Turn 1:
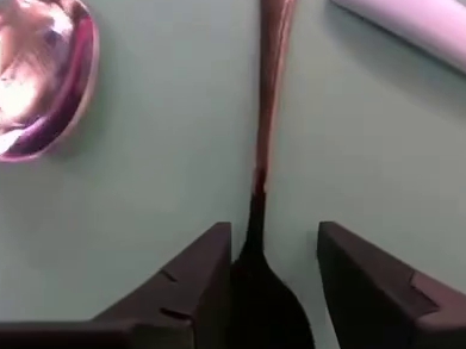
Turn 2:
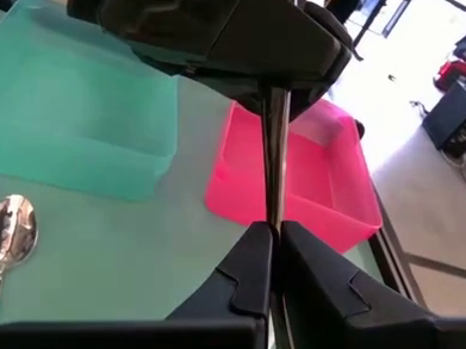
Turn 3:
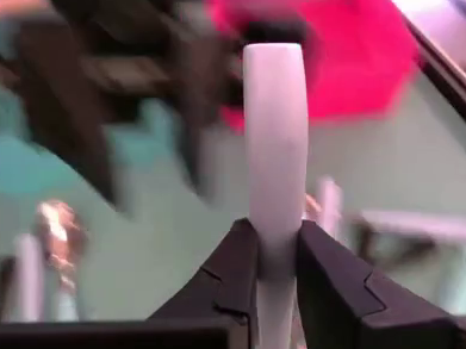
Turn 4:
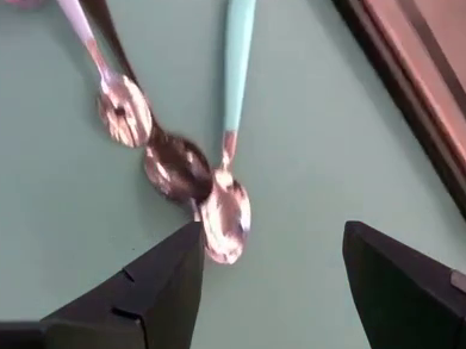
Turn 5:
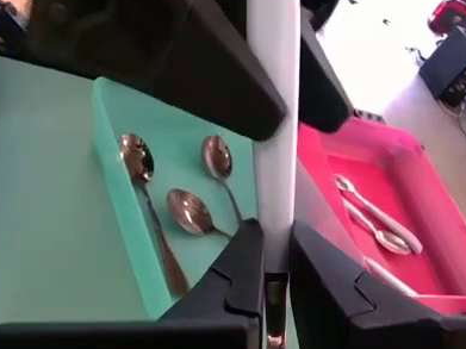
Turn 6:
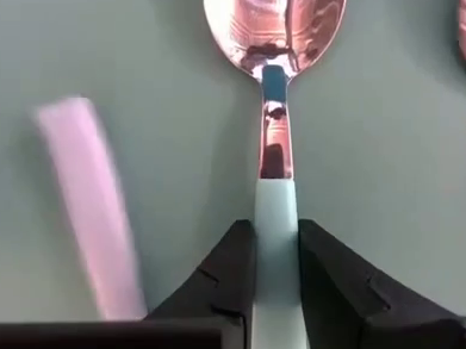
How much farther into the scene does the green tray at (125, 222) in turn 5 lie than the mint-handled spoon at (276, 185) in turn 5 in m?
By about 0.230m.
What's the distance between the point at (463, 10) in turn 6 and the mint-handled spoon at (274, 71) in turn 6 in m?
Looks like 0.050m.
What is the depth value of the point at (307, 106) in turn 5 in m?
The depth is 0.131m.
